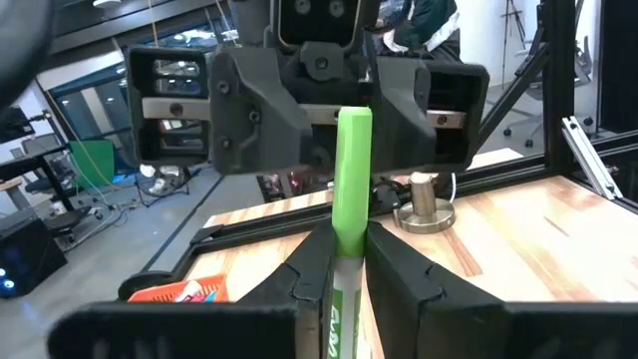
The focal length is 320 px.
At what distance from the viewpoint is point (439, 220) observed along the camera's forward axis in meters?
0.53

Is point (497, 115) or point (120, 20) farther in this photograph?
point (120, 20)

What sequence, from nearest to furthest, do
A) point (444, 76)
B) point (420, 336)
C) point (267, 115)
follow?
1. point (420, 336)
2. point (267, 115)
3. point (444, 76)

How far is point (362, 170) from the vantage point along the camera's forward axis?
0.09 metres

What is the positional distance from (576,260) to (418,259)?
44.0 centimetres

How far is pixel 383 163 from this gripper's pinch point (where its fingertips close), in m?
0.04

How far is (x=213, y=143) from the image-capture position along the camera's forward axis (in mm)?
149

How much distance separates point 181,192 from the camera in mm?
4193

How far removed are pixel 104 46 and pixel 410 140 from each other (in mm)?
5303

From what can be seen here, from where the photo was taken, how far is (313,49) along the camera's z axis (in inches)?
6.71

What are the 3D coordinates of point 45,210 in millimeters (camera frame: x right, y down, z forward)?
(-3215, 331, 3720)

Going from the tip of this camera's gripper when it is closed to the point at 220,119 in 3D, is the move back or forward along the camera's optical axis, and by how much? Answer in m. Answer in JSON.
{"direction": "forward", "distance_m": 0.036}

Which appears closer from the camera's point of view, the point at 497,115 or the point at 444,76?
the point at 444,76

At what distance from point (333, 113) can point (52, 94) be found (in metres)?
5.54

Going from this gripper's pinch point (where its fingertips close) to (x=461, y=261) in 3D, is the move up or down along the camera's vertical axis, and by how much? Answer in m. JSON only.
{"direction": "down", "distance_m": 0.092}

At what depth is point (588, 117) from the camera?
2.65 metres

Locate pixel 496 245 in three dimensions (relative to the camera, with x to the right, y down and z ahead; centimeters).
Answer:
(25.3, 9.1, 46.2)

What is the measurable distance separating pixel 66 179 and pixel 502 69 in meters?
5.58

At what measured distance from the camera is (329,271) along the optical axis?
0.249 feet

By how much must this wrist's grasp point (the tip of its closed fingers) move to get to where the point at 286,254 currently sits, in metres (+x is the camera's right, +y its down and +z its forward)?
(-0.073, 0.112, 0.476)

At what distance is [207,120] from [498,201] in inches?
21.55

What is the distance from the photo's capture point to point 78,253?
10.449ft

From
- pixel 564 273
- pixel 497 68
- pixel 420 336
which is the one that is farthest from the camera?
pixel 497 68

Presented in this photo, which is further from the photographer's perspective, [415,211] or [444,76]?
[415,211]

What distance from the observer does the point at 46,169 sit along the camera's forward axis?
3.66 meters

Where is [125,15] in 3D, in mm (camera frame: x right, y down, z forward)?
(-2525, -2153, 4112)

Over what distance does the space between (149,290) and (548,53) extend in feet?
2.40
